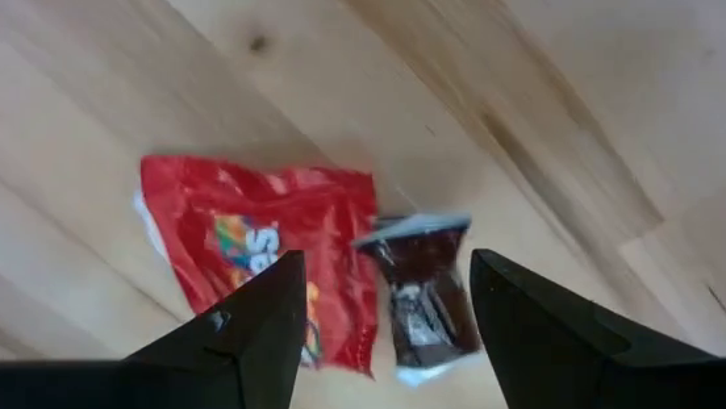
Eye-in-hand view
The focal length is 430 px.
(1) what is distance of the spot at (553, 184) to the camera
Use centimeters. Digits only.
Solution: 11.5
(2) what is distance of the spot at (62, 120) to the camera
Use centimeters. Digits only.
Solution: 12.6
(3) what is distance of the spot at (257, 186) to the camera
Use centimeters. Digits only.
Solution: 12.3
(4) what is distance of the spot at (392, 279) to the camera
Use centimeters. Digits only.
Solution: 12.0
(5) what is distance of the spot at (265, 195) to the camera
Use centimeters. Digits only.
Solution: 12.4
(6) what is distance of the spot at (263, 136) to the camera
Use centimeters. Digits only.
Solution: 12.0
